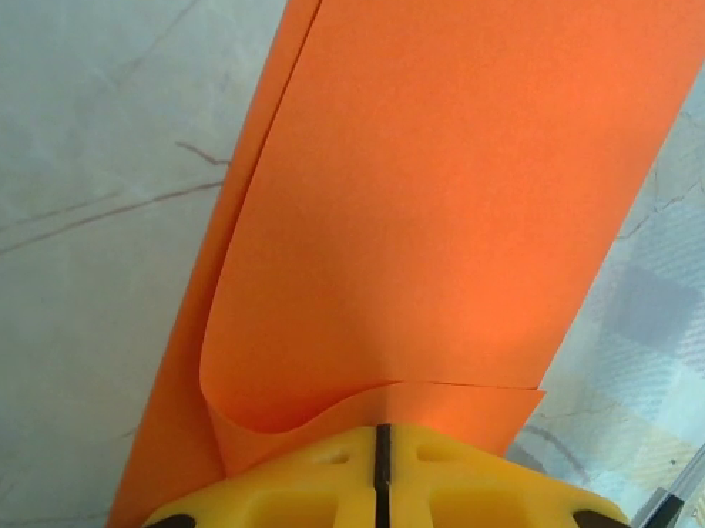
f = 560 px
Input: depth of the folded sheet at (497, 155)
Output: Approx. 8.3 centimeters.
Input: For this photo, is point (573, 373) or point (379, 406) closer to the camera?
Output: Point (379, 406).
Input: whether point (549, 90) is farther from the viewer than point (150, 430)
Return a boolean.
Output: True
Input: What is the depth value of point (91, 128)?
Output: Approx. 4.6 centimeters.
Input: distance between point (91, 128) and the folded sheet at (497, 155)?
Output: Approx. 5.7 centimeters.
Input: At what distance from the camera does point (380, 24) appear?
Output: Approx. 6.1 centimeters.
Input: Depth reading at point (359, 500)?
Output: Approx. 6.6 centimeters.
